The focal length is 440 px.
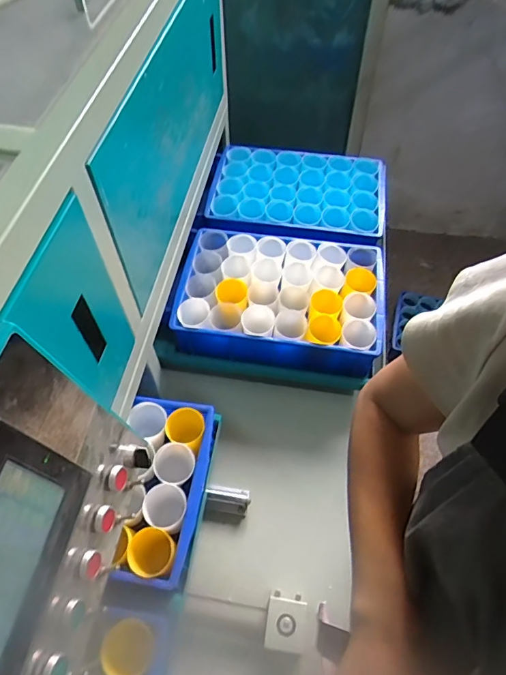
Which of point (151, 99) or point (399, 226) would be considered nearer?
point (151, 99)

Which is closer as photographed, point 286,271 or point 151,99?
point 151,99

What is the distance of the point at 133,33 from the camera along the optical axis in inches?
20.55

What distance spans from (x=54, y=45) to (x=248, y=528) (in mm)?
792

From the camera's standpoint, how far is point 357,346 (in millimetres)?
822

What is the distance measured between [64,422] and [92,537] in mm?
134

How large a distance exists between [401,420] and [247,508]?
48.1cm

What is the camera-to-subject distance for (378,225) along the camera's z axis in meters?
1.010

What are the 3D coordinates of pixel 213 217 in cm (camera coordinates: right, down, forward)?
(-8.9, -27.1, 99.1)

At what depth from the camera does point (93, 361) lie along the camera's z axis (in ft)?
1.835

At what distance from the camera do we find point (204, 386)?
921 millimetres

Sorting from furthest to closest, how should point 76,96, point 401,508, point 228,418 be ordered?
1. point 228,418
2. point 76,96
3. point 401,508

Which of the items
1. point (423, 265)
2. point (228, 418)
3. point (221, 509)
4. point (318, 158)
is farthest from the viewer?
point (423, 265)

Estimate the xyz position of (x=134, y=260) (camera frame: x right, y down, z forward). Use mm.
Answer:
(-179, -117, 662)

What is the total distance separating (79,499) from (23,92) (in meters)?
0.448

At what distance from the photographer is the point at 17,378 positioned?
37.6 centimetres

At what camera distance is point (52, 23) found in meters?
0.598

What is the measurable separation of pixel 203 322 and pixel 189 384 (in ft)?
0.516

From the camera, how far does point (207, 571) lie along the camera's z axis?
732 mm

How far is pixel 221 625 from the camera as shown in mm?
674

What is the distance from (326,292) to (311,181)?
35.2 centimetres

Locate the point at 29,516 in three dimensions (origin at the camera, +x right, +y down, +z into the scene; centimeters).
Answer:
(-19.0, 15.3, 37.4)

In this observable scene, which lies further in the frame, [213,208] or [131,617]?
[213,208]
